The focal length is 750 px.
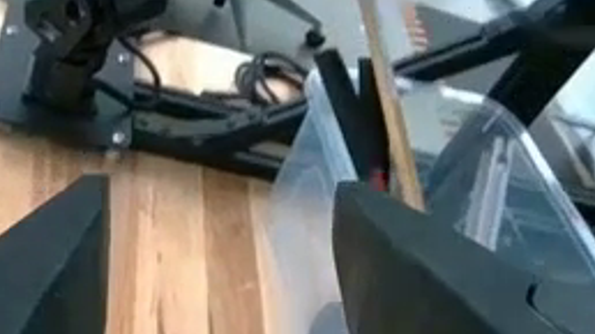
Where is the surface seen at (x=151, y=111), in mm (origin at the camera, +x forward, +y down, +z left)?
(659, -49, 132)

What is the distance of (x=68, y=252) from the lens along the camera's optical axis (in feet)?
0.257

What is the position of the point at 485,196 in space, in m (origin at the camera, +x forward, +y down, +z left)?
(0.658, 0.023, -0.151)

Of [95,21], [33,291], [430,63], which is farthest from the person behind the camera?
[430,63]

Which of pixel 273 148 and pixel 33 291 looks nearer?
pixel 33 291

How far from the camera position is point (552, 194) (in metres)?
0.589

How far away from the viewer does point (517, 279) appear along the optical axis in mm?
81

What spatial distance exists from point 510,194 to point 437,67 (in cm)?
11.5

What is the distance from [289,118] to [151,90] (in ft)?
0.425

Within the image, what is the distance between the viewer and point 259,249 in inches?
24.83

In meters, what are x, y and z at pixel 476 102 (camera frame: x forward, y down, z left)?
(0.628, -0.053, -0.139)

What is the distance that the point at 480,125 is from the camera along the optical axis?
64.1 centimetres

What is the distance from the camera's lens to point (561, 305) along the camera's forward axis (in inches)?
3.00

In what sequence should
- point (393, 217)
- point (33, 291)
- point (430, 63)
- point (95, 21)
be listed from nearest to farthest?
point (33, 291)
point (393, 217)
point (95, 21)
point (430, 63)

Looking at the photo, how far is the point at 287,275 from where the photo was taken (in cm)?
62.1

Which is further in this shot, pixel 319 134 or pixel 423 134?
pixel 423 134

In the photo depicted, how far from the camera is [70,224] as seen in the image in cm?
8.6

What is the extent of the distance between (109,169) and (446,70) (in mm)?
287

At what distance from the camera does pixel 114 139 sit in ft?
1.991

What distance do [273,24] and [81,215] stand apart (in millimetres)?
2091

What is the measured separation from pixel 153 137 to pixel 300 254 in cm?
16.2
